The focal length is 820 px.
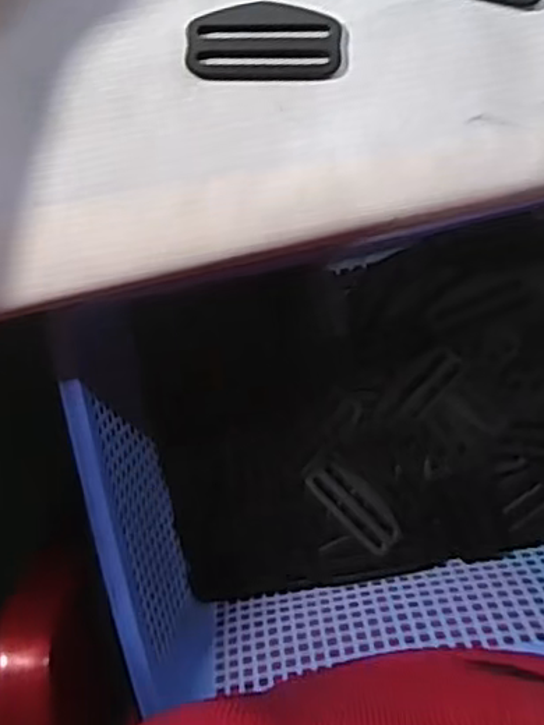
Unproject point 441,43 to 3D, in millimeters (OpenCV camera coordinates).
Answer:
(63, -121, 307)

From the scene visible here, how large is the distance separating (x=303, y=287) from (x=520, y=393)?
0.432 ft

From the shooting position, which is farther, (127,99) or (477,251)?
(477,251)

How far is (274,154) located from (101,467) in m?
0.19

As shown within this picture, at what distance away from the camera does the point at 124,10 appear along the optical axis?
30.4cm

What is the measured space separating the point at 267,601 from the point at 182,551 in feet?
0.18

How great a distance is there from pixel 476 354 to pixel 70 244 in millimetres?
257

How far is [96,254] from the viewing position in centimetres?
31.6

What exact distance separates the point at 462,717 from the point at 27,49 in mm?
275

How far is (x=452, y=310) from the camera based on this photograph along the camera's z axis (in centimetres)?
47.8

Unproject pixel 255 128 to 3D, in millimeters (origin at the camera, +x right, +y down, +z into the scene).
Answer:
(-6, -91, 310)

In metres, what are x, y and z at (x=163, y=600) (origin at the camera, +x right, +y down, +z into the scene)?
(-0.062, 0.127, 0.467)

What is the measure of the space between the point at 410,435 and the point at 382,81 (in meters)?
0.24

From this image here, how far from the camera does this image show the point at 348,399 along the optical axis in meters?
0.49

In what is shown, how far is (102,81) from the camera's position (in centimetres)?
30.6

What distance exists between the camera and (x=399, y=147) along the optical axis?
1.026ft

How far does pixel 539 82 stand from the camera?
0.31 metres

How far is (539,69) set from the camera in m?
0.31

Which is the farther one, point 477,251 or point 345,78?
point 477,251

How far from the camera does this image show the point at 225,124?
31.0 cm
